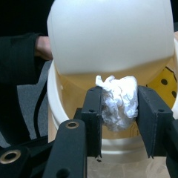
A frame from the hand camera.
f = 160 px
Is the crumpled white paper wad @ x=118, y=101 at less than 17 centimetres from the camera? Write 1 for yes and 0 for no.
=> 1
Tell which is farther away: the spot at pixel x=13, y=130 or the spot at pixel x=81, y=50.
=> the spot at pixel x=13, y=130
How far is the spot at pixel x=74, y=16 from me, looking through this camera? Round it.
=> about 11 centimetres
